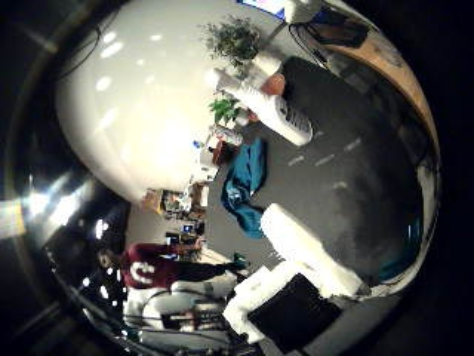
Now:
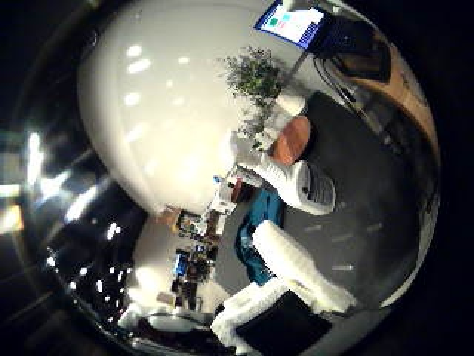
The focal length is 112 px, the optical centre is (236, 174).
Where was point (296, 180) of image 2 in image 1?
[274, 100]
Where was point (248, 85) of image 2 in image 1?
[226, 46]
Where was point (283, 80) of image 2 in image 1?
[260, 45]
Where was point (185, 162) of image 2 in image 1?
[162, 135]
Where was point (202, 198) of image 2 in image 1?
[182, 172]
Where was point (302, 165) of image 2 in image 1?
[279, 96]
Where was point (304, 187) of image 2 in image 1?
[282, 108]
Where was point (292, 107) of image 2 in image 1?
[268, 67]
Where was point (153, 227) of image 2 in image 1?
[138, 215]
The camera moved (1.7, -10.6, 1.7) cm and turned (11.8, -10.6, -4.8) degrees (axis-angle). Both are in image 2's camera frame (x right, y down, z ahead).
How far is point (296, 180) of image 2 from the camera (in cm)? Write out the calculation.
Same point in image 1: (274, 100)
Lens distortion: too large to triangulate
Depth ≈ 18.3 cm
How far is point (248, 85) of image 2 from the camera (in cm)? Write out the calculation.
Same point in image 1: (226, 46)
Lens distortion: too large to triangulate
Depth ≈ 38.2 cm
